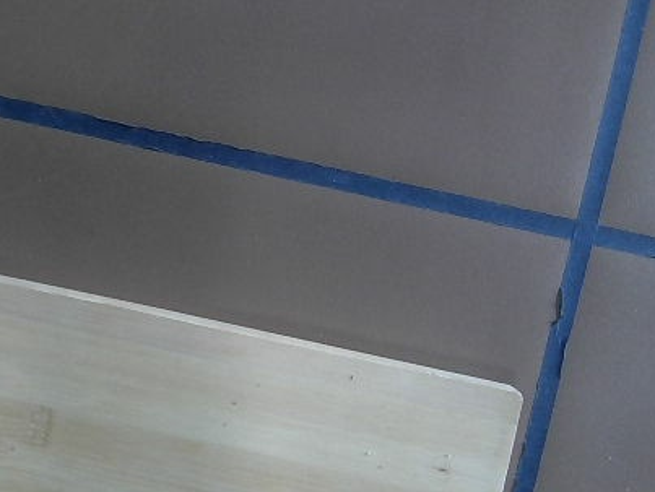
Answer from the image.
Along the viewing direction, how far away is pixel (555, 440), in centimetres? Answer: around 38.1 centimetres
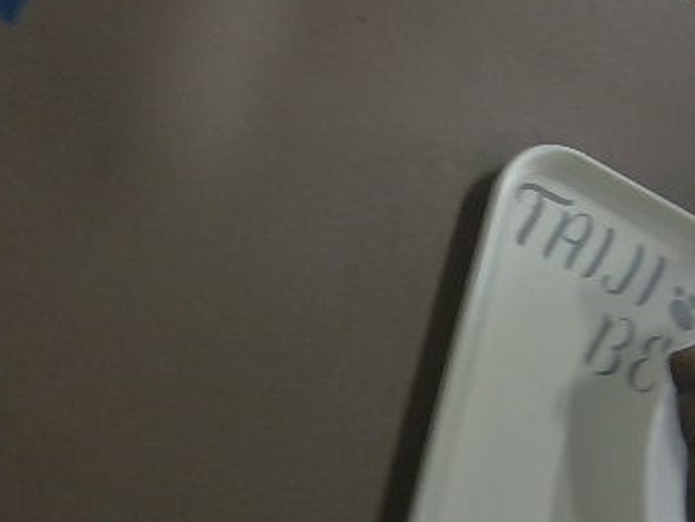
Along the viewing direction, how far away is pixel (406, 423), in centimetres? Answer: around 34.0 centimetres
